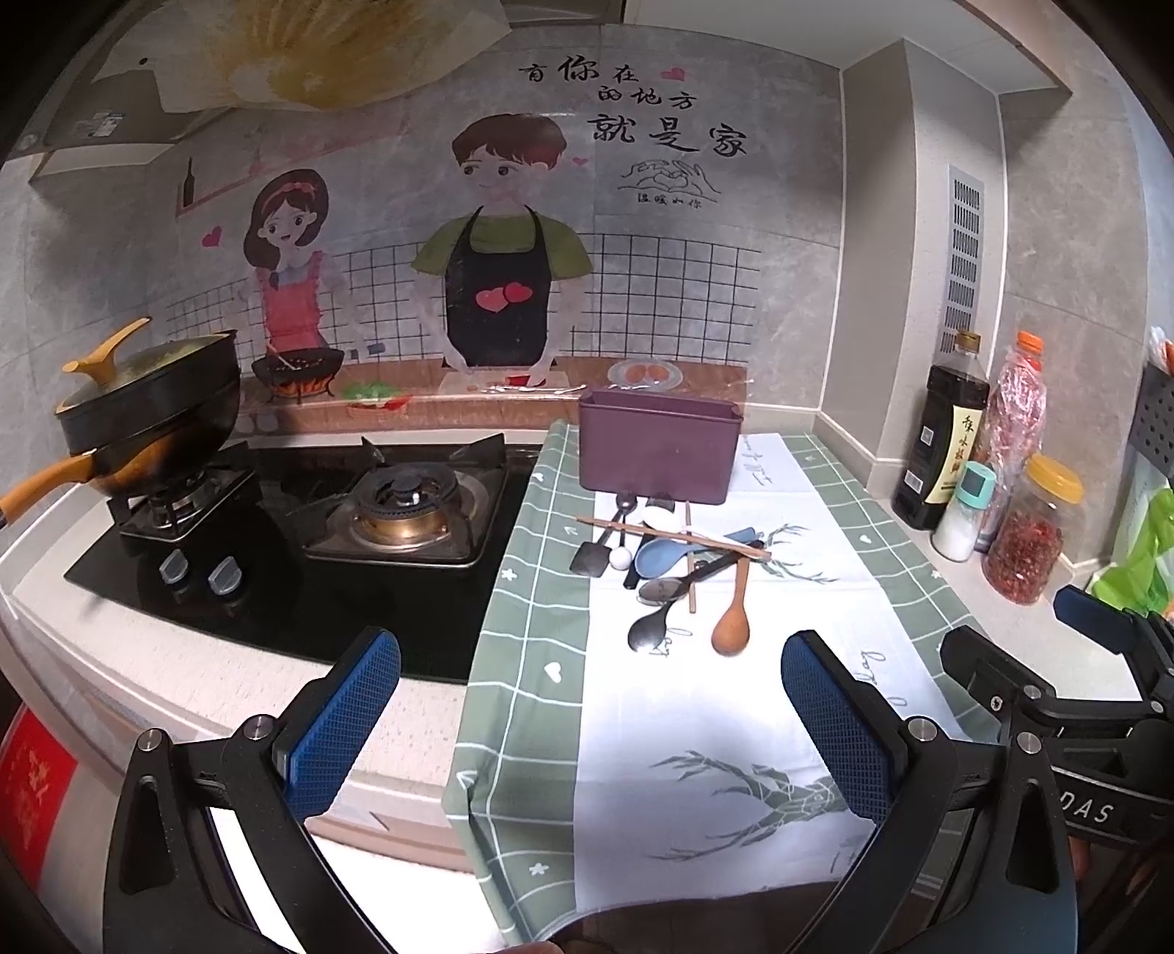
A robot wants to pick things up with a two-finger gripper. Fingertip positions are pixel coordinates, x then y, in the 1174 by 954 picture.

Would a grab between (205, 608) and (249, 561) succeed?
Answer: Yes

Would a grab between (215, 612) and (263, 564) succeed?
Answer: No

